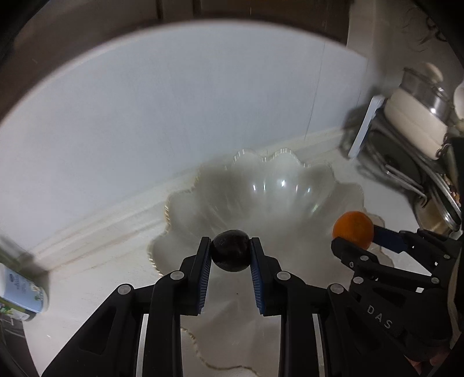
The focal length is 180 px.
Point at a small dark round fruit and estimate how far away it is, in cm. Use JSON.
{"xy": [229, 249], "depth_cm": 10.8}
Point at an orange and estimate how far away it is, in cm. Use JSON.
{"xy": [353, 225], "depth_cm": 13.7}
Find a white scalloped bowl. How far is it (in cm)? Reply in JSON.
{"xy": [284, 202], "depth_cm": 26.2}
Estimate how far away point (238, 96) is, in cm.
19.2
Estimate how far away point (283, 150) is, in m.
0.253
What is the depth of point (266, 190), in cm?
26.2
